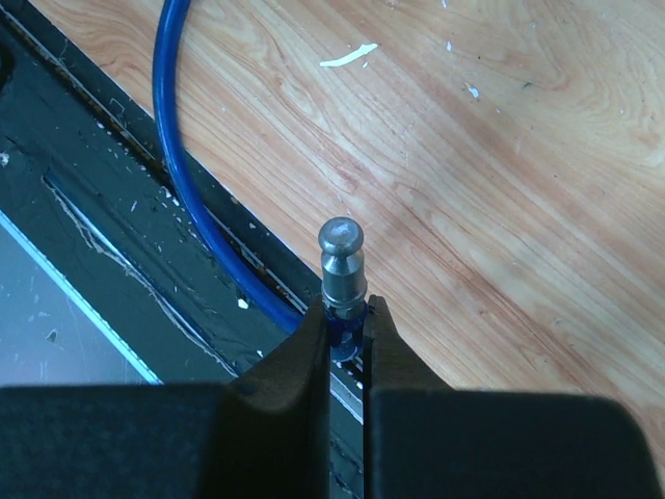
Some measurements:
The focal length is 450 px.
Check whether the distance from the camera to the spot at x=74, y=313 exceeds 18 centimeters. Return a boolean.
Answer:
True
